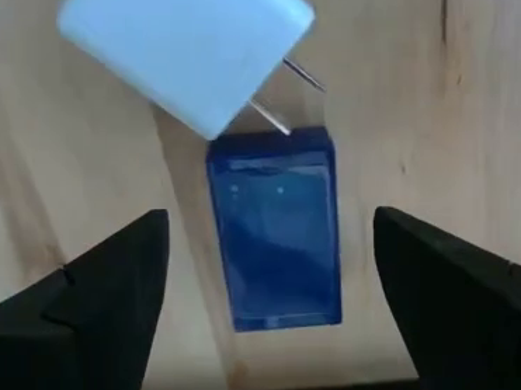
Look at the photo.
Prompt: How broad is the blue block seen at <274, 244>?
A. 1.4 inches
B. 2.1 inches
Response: A

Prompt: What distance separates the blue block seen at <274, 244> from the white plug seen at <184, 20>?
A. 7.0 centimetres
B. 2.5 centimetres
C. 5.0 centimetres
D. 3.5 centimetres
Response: A

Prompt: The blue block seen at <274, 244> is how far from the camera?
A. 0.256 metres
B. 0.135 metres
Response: B

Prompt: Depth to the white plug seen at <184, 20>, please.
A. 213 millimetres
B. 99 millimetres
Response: B

